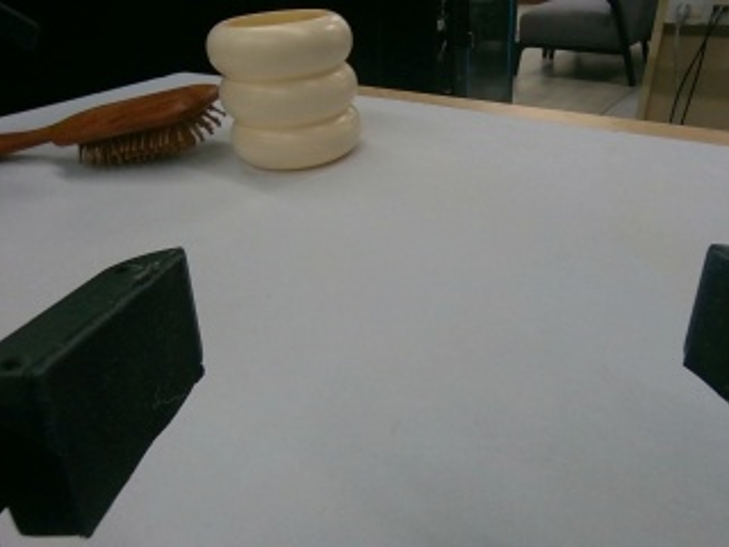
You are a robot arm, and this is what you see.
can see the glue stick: no
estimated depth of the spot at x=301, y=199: 337 millimeters
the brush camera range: 385 millimeters
